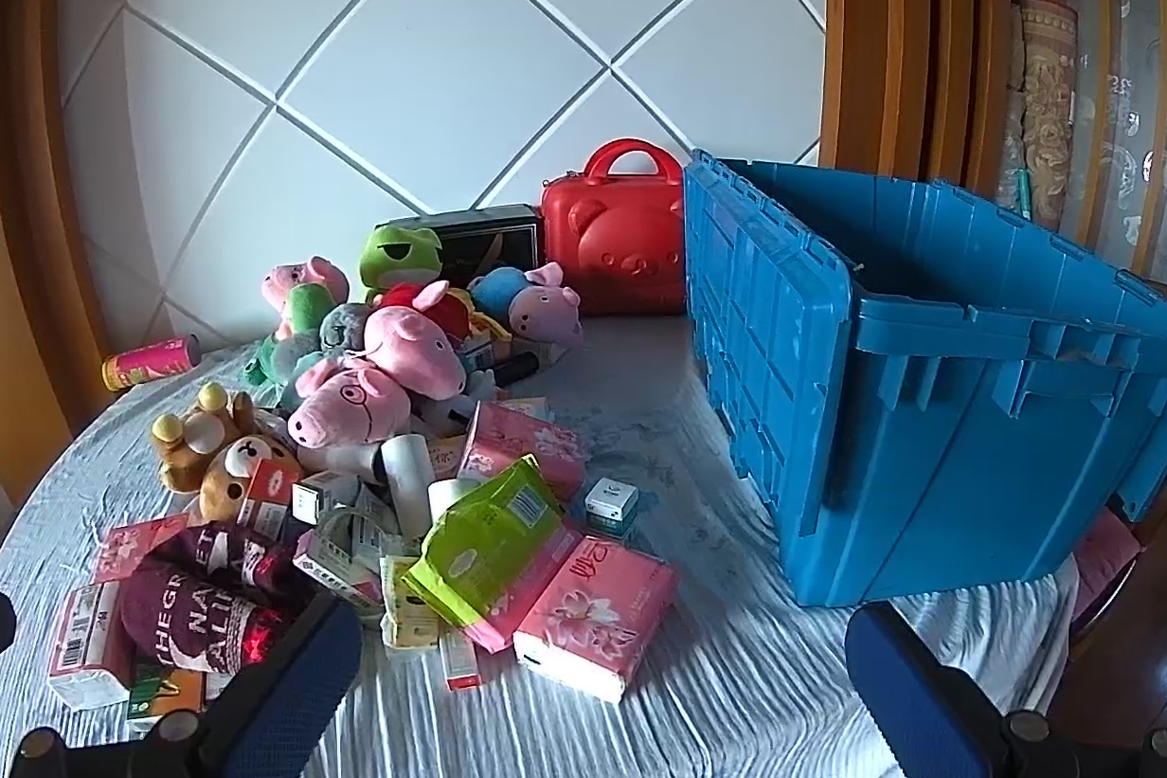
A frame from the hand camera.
- If the gripper is at the image centre, which way, right or left, must it move in the image to get away from the blue crate at (960, 401)?
- left
- Scanning sideways across the image, starting from which edge, left or right, would the blue crate at (960, 401) turn up sooner?
- right
